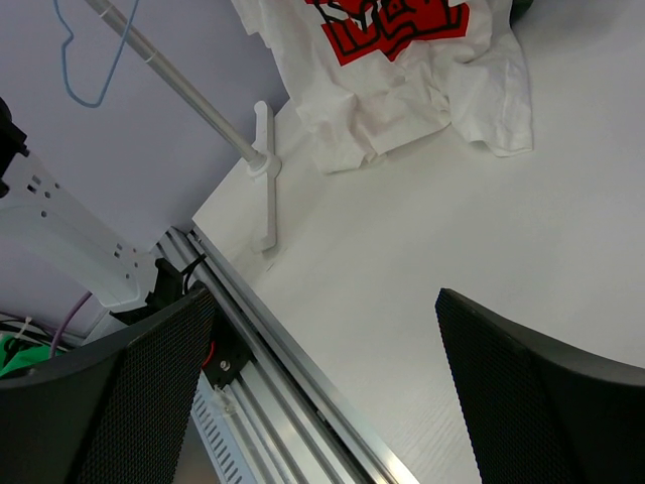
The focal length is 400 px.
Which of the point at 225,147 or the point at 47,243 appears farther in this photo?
the point at 225,147

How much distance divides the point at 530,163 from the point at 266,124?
49.1 cm

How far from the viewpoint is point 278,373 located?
1.559ft

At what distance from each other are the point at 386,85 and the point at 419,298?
0.353m

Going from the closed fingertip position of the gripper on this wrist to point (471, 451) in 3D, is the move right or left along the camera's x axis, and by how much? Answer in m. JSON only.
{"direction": "right", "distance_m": 0.122}

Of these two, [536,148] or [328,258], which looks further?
[328,258]

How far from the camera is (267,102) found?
808mm

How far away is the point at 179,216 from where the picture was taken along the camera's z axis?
80.9 centimetres

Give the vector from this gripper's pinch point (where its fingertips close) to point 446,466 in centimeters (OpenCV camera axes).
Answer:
(10.3, 16.6, 18.0)

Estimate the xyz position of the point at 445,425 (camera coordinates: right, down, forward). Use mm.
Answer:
(105, 158, 346)

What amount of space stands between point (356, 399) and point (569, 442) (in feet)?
1.173

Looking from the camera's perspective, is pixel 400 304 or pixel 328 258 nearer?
pixel 400 304

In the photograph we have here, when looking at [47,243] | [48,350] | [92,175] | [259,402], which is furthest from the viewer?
[48,350]

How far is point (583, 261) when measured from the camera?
1.137 feet

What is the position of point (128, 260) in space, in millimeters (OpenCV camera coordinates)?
(-219, 16, 433)

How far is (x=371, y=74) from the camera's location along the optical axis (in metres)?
0.617

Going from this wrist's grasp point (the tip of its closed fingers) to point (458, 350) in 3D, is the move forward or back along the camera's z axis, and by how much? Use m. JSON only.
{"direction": "back", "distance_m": 0.022}

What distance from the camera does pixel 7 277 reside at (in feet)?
2.192

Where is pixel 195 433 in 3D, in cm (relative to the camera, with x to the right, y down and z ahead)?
(-16.8, 23.9, 50.1)

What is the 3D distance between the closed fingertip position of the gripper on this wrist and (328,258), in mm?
371

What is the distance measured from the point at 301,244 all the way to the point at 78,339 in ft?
1.800

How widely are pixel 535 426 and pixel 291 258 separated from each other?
49.0 centimetres

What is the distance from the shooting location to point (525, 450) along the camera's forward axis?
0.084m

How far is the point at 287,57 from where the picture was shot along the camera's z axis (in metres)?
0.620

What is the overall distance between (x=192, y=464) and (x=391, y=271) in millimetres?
339

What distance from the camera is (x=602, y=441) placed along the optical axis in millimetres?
61

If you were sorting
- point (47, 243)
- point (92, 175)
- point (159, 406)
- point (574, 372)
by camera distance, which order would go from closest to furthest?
point (574, 372) → point (159, 406) → point (47, 243) → point (92, 175)
